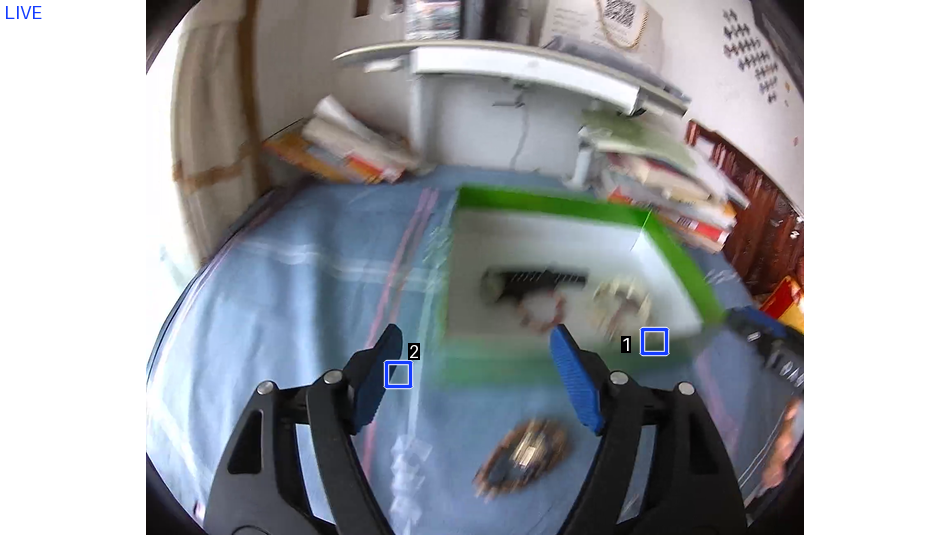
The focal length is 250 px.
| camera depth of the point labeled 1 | 13.6 centimeters |
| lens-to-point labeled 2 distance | 18.5 centimeters |
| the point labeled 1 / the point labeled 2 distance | 19.5 centimeters |
